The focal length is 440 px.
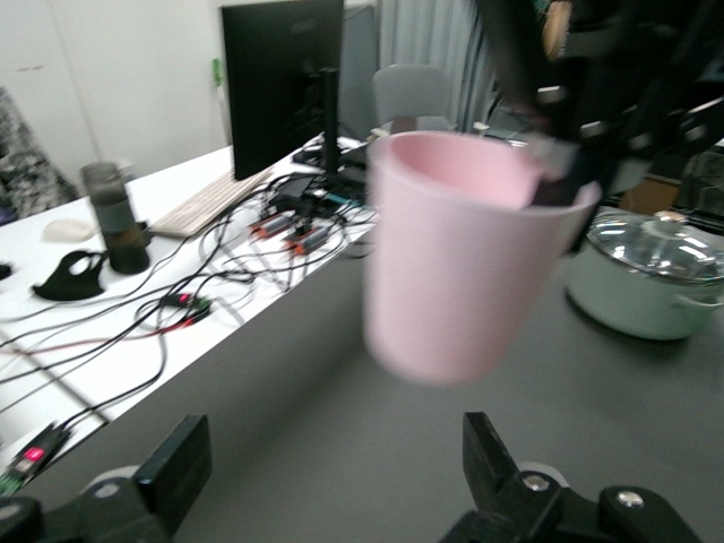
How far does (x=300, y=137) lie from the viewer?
1.073 meters

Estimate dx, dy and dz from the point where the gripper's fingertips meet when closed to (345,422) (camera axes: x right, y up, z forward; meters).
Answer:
(-0.017, -0.141, 0.445)

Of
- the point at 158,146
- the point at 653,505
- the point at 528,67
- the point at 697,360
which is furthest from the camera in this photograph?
the point at 158,146

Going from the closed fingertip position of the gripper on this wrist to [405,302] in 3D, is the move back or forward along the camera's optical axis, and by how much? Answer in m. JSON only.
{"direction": "forward", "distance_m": 0.087}

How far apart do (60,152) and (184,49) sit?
33.01 inches

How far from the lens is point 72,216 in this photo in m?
1.048

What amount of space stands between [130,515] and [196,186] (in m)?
1.242

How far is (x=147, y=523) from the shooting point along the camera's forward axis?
88 millimetres

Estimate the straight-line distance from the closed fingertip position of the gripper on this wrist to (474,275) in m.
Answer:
0.109

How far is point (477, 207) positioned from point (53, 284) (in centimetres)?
89.1

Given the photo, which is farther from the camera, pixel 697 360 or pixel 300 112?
pixel 300 112

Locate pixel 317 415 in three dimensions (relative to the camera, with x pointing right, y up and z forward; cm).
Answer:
(-6.8, -19.6, 61.6)

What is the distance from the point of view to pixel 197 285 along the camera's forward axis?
2.784ft

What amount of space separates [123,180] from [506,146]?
76.4 cm

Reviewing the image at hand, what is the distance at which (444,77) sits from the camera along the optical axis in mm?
2248

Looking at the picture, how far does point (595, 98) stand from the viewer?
0.707ft

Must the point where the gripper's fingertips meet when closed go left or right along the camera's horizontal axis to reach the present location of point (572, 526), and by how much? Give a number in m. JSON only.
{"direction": "right", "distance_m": 0.058}

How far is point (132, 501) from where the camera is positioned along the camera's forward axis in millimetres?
103

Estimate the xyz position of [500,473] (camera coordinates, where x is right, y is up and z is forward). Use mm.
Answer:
(36, -52, 115)

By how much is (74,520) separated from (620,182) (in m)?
0.277

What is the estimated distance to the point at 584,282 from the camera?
796 mm

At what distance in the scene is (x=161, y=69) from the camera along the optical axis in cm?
225.2

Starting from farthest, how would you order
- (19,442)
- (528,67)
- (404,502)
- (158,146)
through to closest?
(158,146)
(19,442)
(404,502)
(528,67)

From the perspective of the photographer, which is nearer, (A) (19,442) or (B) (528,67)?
(B) (528,67)

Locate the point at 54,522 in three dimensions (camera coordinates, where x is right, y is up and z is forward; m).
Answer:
(-0.073, -0.058, 0.103)

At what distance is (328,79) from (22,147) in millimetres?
980

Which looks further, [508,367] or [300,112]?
[300,112]
